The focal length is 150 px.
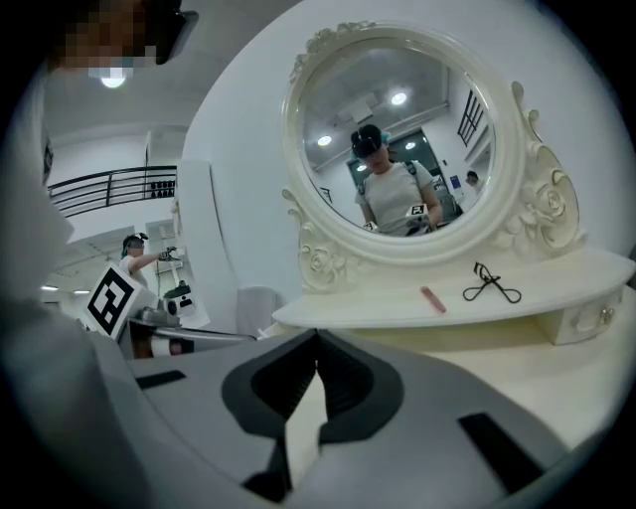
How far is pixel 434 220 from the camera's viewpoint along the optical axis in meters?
0.247

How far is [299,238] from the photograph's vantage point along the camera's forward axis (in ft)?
1.380

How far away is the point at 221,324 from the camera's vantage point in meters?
0.797

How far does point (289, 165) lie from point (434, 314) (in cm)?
46.0

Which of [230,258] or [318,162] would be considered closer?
[318,162]

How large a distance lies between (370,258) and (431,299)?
0.142m

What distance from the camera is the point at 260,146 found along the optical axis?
1.699 feet

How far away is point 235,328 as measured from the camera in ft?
2.793

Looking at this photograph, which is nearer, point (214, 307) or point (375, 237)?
point (375, 237)

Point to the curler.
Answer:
[491,280]

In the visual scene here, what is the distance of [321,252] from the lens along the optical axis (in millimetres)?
371

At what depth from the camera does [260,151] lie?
52.4 centimetres

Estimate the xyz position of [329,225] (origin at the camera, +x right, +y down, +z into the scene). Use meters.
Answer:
(0.021, -0.069, 0.339)

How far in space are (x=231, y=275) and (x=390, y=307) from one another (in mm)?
991

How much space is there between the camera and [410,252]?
25.1 centimetres

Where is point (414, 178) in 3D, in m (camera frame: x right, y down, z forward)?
(0.196, -0.159, 0.261)

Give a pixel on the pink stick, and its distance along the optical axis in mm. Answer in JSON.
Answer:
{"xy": [434, 299], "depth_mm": 199}

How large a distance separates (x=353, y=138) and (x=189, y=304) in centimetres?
239.2

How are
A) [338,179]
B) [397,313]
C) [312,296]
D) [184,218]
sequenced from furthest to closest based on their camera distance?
[184,218]
[312,296]
[338,179]
[397,313]

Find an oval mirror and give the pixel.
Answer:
[397,140]
